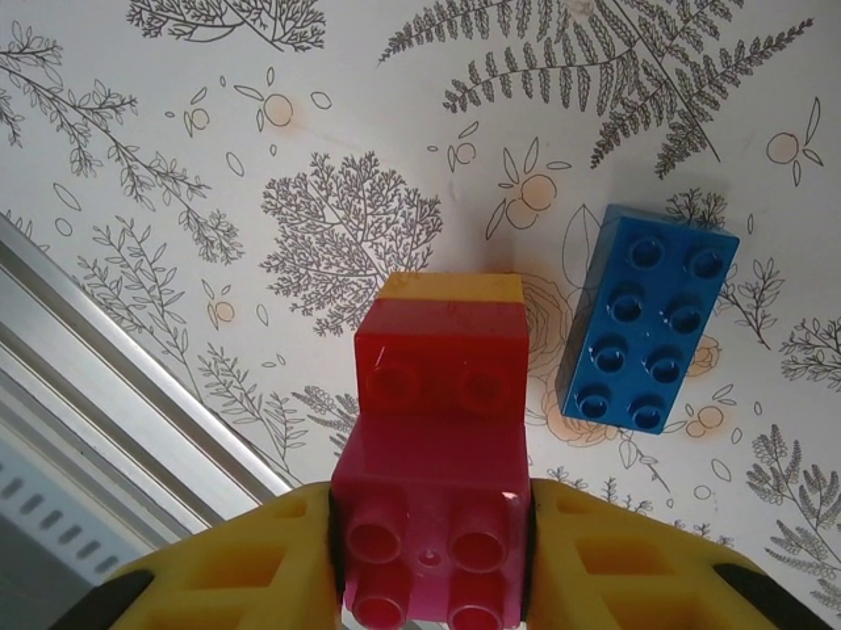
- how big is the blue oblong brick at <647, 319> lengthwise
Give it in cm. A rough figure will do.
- 6 centimetres
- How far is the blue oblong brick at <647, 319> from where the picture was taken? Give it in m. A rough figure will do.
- 0.14 metres
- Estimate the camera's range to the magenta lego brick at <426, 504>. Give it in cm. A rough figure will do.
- 8 centimetres
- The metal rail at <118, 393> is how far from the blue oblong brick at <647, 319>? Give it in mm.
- 196 millimetres
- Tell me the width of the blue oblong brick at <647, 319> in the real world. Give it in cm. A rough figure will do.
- 3 centimetres
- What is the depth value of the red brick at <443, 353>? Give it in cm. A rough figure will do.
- 9 centimetres
